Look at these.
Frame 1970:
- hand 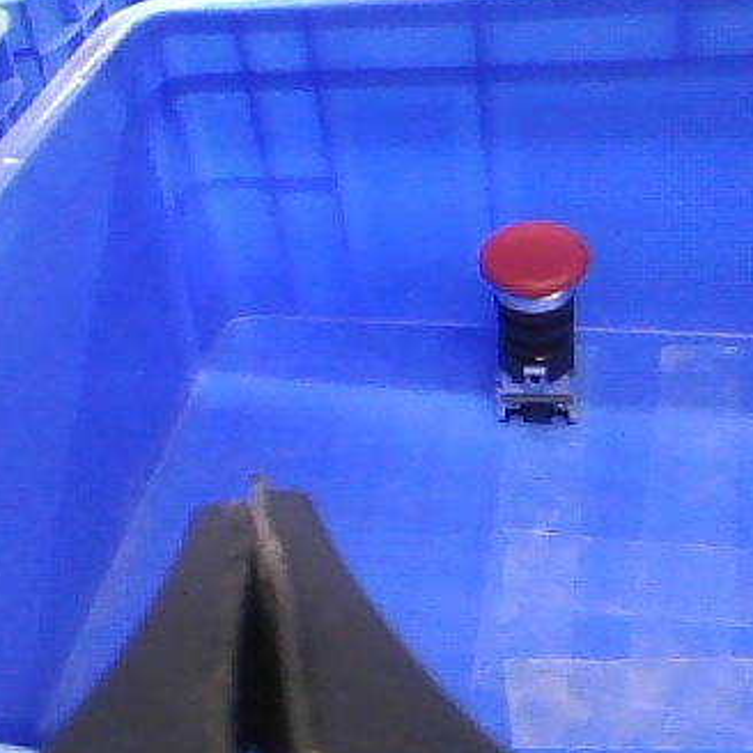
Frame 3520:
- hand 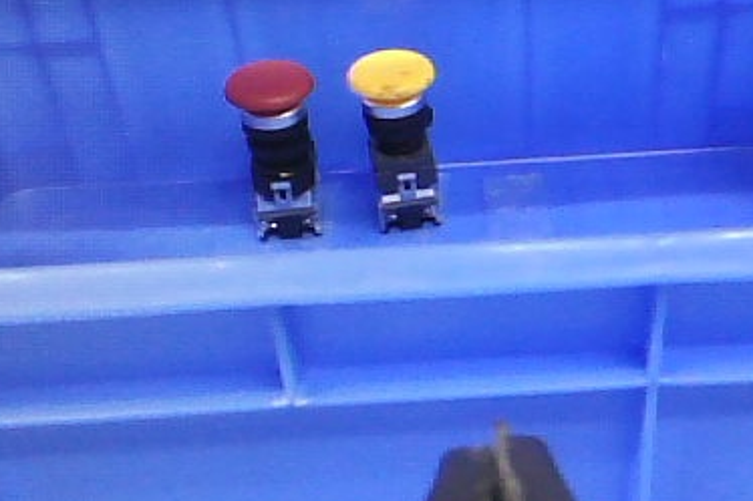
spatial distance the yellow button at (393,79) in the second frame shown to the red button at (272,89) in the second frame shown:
0.053m
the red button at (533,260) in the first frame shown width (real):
0.039m
